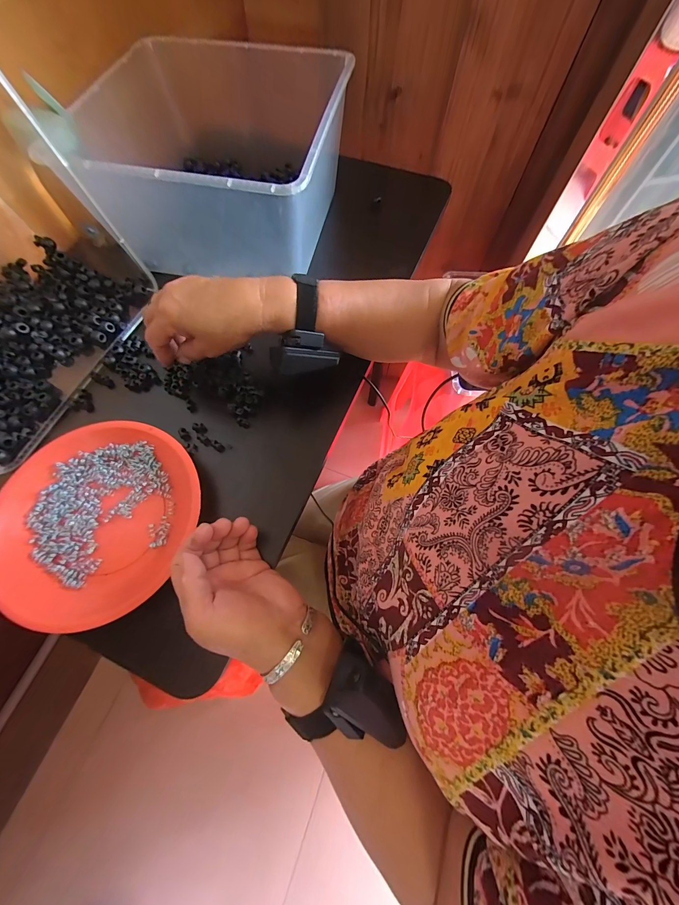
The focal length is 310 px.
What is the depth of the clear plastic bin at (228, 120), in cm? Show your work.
Edge pixels: (68, 111), (343, 111)
Real size ≈ 37.4 cm
Size in the image = 343 − 68 = 275 px
Depth = focal length × real size ÷ size in the image = 310 × 37.4 ÷ 275 = 42.2 cm
